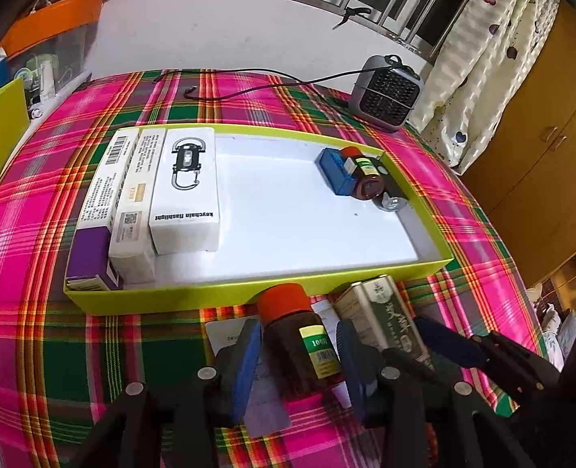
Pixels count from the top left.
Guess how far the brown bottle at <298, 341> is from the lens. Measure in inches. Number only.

4.3

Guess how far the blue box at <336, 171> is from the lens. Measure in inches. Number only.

9.3

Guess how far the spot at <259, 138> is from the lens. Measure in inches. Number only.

8.9

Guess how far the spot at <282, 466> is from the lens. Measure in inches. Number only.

3.6

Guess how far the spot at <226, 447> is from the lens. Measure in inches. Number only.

3.6

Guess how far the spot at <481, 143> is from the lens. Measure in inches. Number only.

26.5

